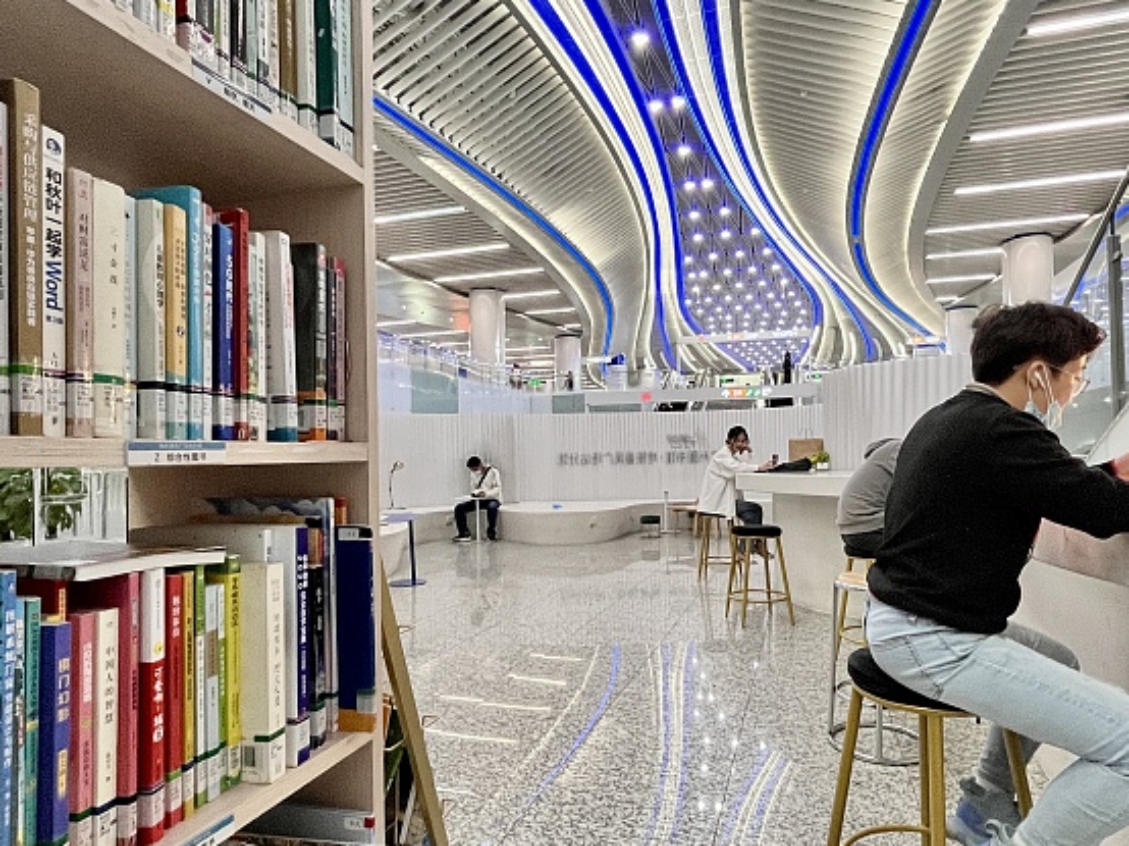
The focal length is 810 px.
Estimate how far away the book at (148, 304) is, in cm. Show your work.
Opposite edges: (150, 198), (151, 440)
Actual span ≈ 28.1 cm
Span in pixels = sqrt((151 - 150)^2 + (440 - 198)^2) = 242 px
Depth = focal length * actual span / span in pixels = 810 * 28.1 / 242 = 94.1 cm
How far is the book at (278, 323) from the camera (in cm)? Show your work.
Opposite edges: (276, 230), (282, 441)
Actual span ≈ 30.0 cm
Span in pixels = sqrt((282 - 276)^2 + (441 - 230)^2) = 211 px
Depth = focal length * actual span / span in pixels = 810 * 30.0 / 211 = 115.2 cm
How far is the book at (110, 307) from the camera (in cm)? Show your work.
Opposite edges: (110, 181), (108, 437)
Actual span ≈ 27.7 cm
Span in pixels = sqrt((110 - 108)^2 + (437 - 181)^2) = 256 px
Depth = focal length * actual span / span in pixels = 810 * 27.7 / 256 = 87.6 cm
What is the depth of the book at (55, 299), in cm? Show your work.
Opposite edges: (55, 129), (52, 435)
Actual span ≈ 30.5 cm
Span in pixels = sqrt((55 - 52)^2 + (435 - 129)^2) = 306 px
Depth = focal length * actual span / span in pixels = 810 * 30.5 / 306 = 80.7 cm
